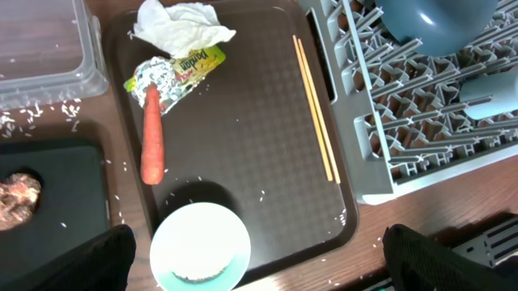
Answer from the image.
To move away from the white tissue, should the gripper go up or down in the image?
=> down
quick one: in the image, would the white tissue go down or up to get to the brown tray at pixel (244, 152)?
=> down
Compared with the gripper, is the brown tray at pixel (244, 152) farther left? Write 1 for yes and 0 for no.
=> 1
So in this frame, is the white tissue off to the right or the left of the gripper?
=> left
